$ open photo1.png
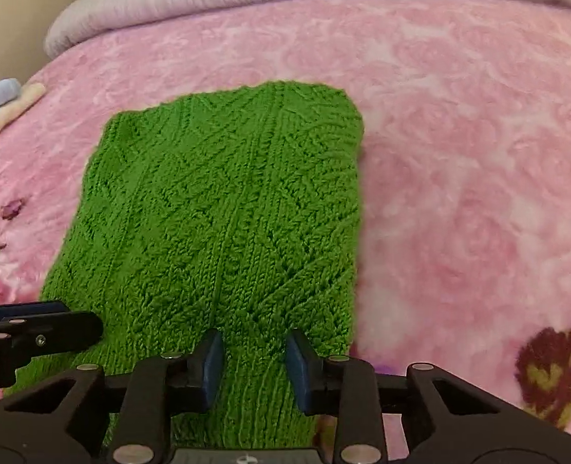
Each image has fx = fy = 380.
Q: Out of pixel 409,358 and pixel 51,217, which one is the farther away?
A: Pixel 51,217.
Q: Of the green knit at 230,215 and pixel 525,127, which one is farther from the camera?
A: Pixel 525,127.
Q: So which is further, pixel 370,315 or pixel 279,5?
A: Pixel 279,5.
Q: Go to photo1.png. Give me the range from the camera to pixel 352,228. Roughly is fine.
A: Approx. 192 mm.
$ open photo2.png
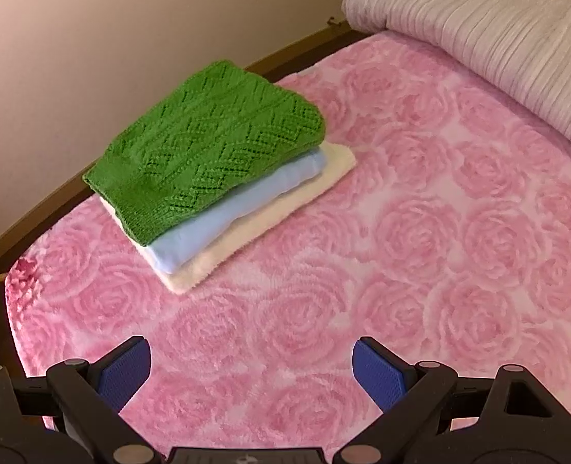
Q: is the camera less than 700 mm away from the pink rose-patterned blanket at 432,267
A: Yep.
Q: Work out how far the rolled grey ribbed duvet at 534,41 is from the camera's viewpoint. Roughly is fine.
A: Approx. 574 mm.
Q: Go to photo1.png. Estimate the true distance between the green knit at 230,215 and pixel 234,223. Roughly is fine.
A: Approx. 7 mm.
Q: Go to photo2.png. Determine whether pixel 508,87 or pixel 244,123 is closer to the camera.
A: Pixel 244,123.
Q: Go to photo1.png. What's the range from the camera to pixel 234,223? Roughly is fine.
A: Approx. 187 mm.
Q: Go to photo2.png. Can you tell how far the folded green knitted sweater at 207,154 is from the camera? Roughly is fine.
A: Approx. 432 mm.
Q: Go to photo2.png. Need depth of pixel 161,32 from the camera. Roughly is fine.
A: Approx. 1189 mm.
